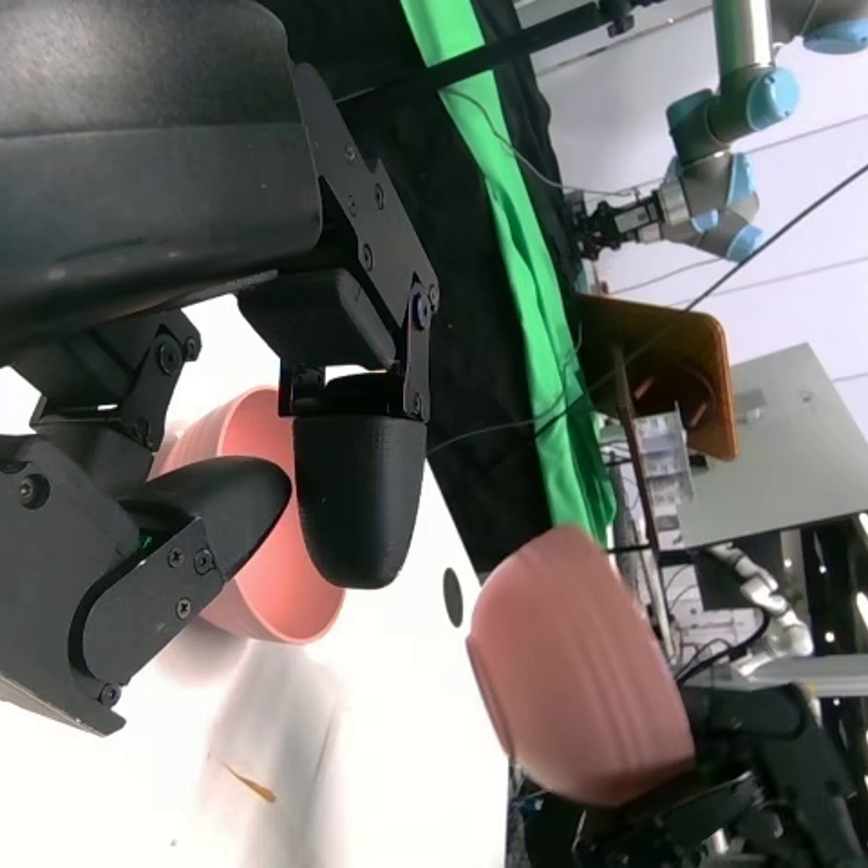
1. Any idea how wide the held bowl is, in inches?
2.9 inches
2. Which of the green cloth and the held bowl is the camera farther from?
The green cloth
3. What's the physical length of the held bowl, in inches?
4.1 inches
